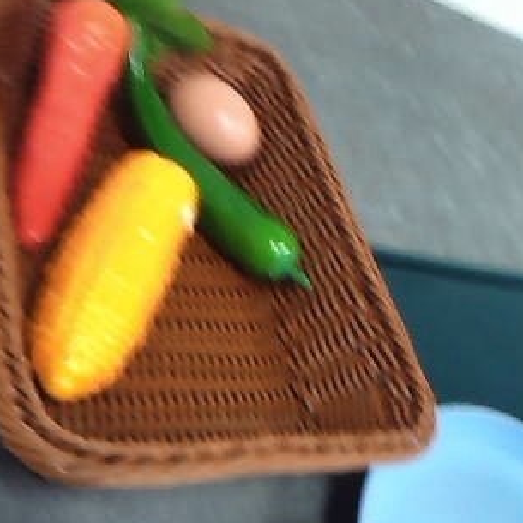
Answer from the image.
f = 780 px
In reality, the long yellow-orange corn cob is 4.7 cm wide.
